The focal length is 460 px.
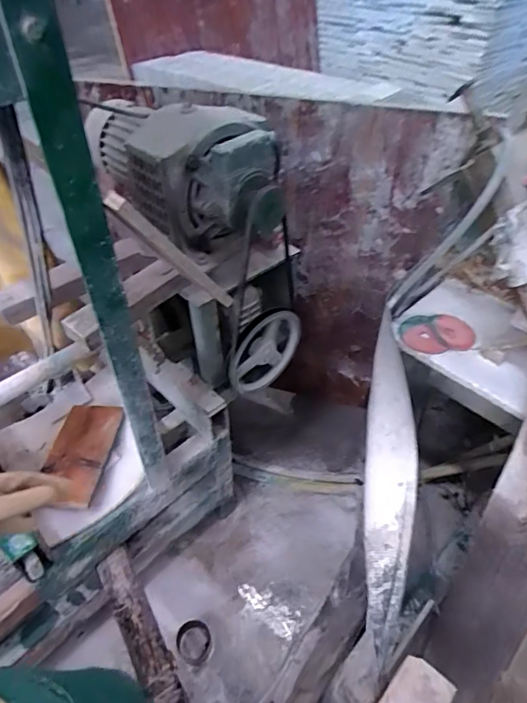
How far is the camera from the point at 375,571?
0.599 m

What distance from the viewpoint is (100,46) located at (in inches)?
82.50

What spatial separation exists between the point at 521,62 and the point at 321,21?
97.4 cm

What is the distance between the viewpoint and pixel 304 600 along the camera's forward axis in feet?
3.861

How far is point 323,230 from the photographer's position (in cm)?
110.6

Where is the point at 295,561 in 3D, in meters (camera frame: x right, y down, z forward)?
(0.088, 0.575, 1.257)

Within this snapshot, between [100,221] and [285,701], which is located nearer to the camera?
[100,221]

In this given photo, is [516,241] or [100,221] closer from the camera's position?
[100,221]

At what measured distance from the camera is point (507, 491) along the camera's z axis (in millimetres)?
704

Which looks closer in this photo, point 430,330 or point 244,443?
point 430,330

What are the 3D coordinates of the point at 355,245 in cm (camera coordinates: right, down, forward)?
(22.4, -25.7, 111.7)

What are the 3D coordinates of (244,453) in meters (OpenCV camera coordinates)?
(-0.058, 0.313, 1.418)

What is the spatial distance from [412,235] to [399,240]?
1.23 inches

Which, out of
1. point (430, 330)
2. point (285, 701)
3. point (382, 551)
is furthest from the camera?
point (285, 701)

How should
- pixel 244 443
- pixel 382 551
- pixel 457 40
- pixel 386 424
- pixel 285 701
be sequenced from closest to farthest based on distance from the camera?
pixel 382 551
pixel 386 424
pixel 285 701
pixel 244 443
pixel 457 40

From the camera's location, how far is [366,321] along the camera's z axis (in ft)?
4.202

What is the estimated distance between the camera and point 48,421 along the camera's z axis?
3.314ft

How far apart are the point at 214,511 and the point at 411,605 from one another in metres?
0.538

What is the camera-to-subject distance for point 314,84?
1.358 metres

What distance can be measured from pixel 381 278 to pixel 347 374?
386 millimetres

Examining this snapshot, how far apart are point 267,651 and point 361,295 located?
0.909m

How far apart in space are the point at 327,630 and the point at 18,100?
1.215 m

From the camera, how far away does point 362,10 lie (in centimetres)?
190.8
